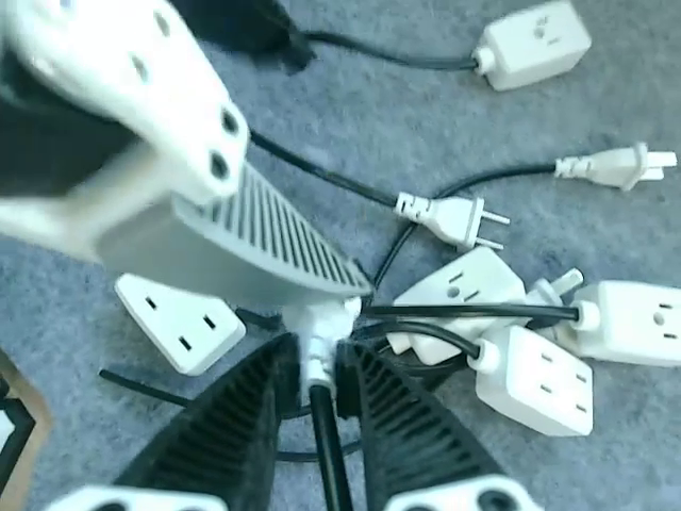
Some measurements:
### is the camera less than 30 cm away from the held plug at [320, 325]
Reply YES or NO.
YES

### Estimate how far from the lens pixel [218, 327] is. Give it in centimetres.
18.4

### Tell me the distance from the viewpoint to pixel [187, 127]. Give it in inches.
2.7

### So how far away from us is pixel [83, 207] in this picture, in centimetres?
7.3

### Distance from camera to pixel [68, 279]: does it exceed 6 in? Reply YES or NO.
YES

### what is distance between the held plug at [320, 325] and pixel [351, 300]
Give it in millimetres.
11

